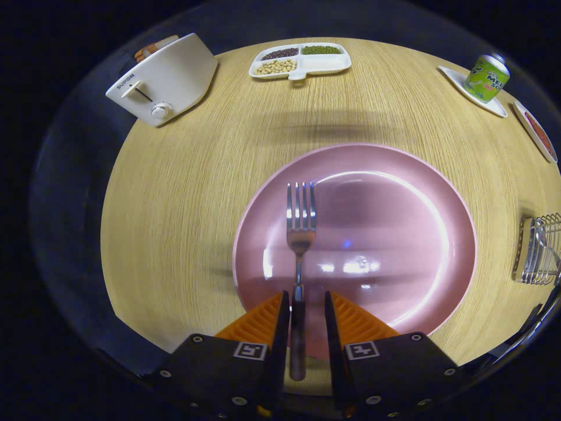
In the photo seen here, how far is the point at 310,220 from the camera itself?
0.15m

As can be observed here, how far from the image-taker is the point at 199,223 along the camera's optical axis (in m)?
0.20

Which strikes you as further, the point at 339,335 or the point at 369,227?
the point at 369,227

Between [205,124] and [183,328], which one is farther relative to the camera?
[205,124]

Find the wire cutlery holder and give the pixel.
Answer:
(543, 250)

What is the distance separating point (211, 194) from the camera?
20.2cm

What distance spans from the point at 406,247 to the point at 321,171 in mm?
108

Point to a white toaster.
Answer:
[165, 79]

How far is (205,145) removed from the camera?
221mm

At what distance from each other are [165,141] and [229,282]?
0.26 metres

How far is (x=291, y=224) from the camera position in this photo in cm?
15.1

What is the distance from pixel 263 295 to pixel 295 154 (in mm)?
158

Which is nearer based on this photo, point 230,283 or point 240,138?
point 230,283

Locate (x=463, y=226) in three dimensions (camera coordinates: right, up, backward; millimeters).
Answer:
(156, -14, -108)

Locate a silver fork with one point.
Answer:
[300, 224]

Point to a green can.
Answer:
(487, 77)

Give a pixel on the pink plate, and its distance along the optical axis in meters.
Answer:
(414, 234), 0.137 meters

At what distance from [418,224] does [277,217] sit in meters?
0.13

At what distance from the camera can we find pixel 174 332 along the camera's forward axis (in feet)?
0.61

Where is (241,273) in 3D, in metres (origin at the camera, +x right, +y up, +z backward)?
(-0.033, -0.058, -0.147)

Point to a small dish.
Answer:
(536, 137)

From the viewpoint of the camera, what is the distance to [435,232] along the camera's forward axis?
129 millimetres

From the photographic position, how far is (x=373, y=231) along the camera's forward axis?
0.15 meters
